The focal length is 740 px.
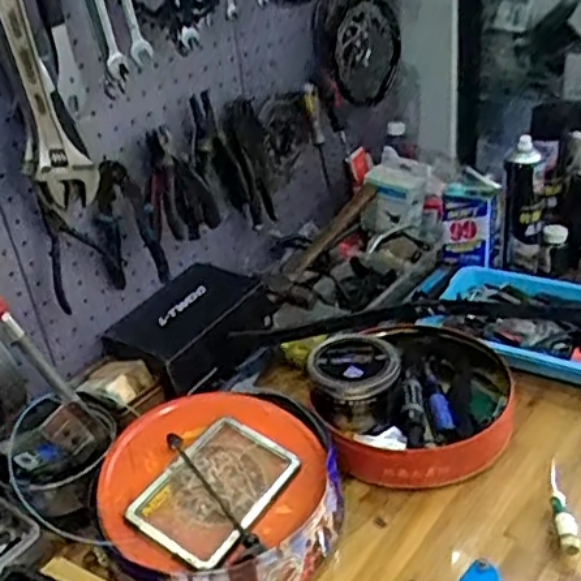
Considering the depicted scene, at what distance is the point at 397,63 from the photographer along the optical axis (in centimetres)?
137.3

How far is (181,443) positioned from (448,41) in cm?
83.6

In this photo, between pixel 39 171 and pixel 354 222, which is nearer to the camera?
pixel 39 171

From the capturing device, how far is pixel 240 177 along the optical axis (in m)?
1.176

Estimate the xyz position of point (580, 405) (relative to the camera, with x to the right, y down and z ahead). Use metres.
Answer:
(0.407, 0.162, 1.039)

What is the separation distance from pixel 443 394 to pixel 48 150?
0.622 metres

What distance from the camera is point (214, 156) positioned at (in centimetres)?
110.2

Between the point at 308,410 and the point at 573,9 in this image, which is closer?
the point at 308,410

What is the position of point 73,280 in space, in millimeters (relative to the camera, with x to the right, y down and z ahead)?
(-293, -13, 1006)

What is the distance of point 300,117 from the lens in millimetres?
1229

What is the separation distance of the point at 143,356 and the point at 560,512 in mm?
571

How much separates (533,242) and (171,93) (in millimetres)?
653

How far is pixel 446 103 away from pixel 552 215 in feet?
1.011

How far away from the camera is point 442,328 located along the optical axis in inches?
44.67

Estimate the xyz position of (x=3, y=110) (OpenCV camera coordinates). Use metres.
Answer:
(-0.332, -0.208, 0.867)

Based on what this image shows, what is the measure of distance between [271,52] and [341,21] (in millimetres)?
159

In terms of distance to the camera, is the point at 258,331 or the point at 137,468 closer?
the point at 137,468

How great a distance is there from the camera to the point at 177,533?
0.816 metres

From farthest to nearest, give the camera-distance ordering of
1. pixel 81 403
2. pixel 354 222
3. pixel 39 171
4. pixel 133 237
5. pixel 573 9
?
1. pixel 354 222
2. pixel 573 9
3. pixel 133 237
4. pixel 81 403
5. pixel 39 171

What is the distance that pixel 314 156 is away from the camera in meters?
1.274

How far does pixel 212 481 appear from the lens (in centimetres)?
87.1

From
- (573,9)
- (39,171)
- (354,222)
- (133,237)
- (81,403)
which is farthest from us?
(354,222)

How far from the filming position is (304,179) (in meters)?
1.280
